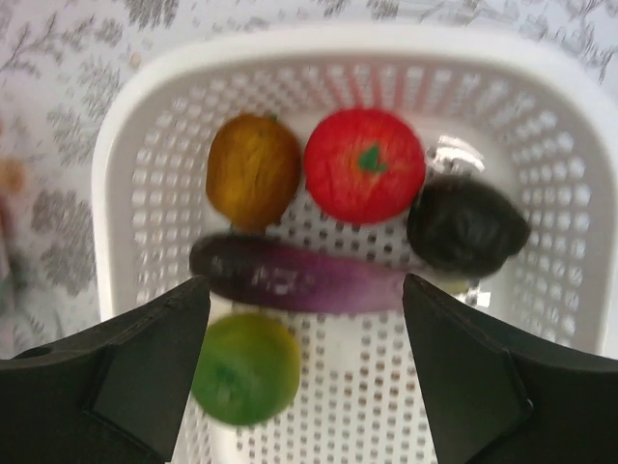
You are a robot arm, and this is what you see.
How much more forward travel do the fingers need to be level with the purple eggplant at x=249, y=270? Looks like 4.6 centimetres.
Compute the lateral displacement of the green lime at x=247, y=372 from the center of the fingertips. 3.5 centimetres to the left, more or less.
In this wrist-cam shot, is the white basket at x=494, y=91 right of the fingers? yes
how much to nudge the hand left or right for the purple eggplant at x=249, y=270 Probably 3.4 centimetres to the left.
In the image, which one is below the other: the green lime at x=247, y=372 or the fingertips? The green lime at x=247, y=372 appears below the fingertips in the image.
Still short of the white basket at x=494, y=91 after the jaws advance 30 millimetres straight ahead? yes
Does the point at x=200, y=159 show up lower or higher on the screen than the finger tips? The point at x=200, y=159 is higher in the frame.
